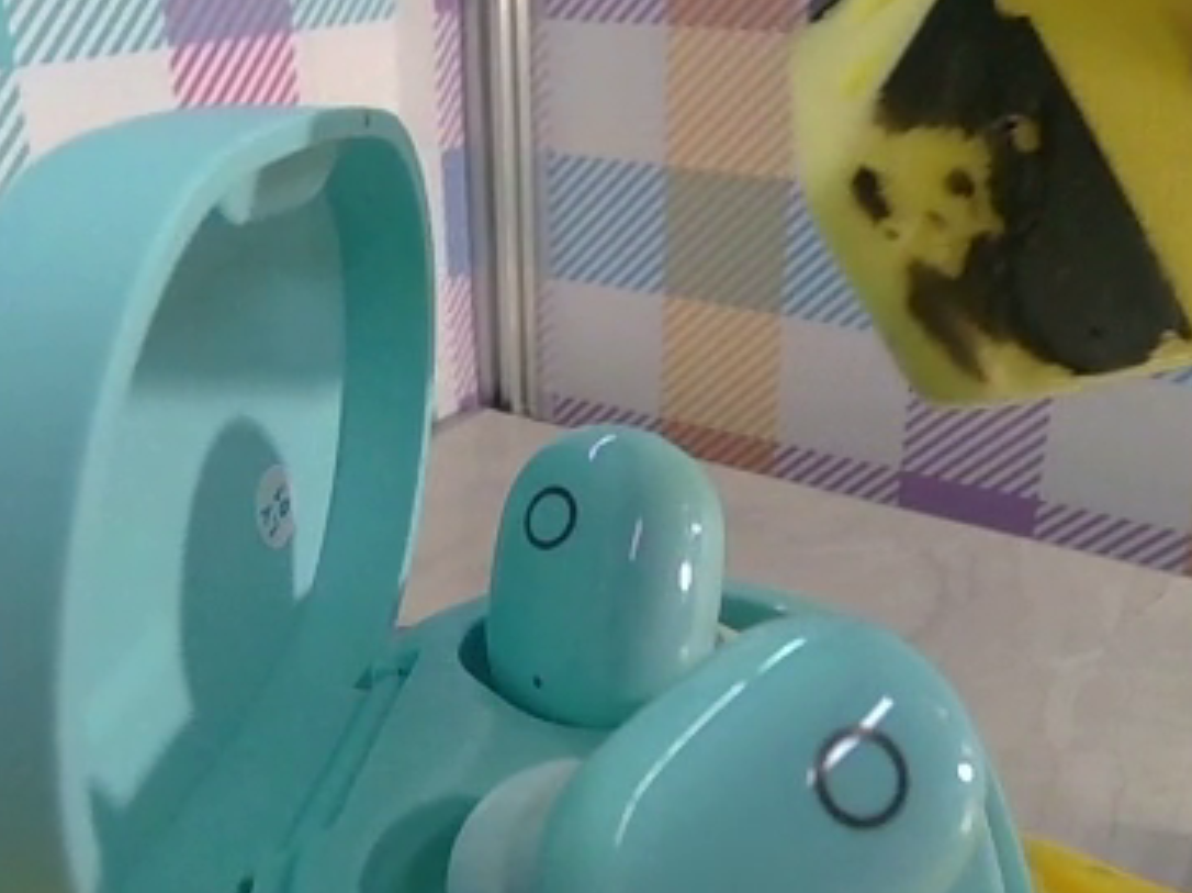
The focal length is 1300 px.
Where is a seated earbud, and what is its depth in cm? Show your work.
Pixel: (607, 548)
Edges: (590, 727), (622, 429)
Apparent size = √((622 − 590)² + (727 − 429)²) = 300 px
Actual size ≈ 2.2 cm
Depth = focal length × actual size ÷ apparent size = 1300 × 2.2 ÷ 300 = 9.5 cm
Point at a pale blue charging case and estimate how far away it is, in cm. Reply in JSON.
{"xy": [130, 304], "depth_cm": 6.5}
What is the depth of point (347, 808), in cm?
8.3
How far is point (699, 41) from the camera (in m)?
0.805
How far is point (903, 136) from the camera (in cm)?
6.8
